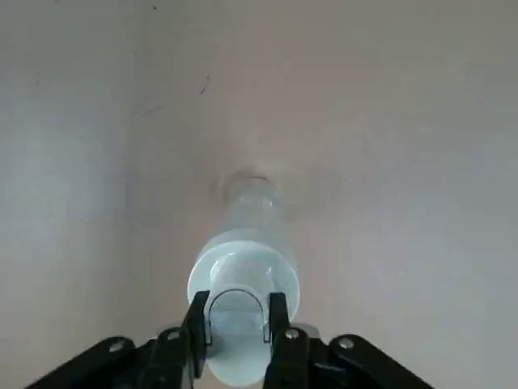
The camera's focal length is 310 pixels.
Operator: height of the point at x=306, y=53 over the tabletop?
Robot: 0.000 m
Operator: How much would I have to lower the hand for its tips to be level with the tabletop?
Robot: 0.229 m
